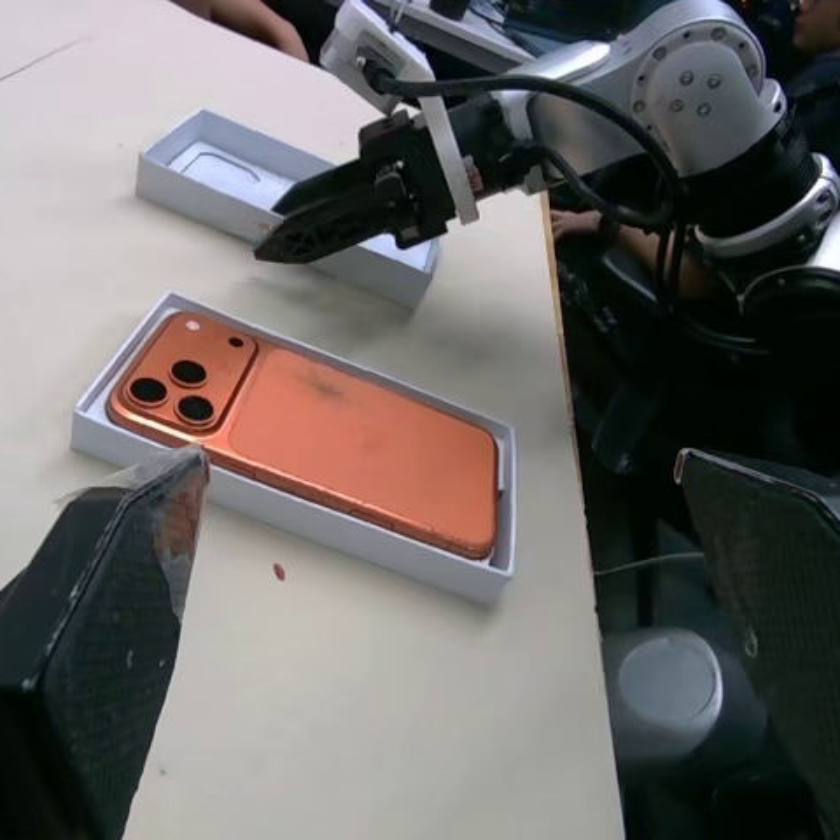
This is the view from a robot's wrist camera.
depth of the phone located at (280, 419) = 0.27 meters.
